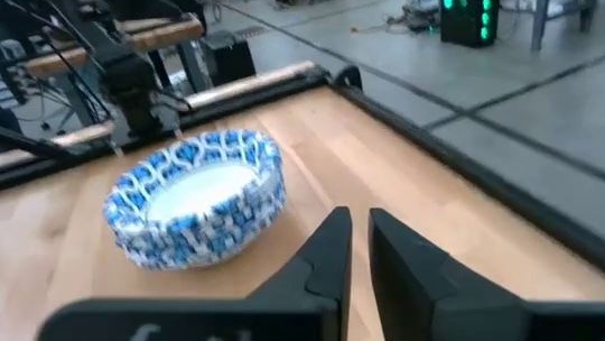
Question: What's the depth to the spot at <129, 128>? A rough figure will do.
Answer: Roughly 68 centimetres.

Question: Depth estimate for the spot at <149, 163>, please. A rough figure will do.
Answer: Roughly 44 centimetres.

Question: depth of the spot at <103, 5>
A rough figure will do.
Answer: Roughly 43 centimetres.

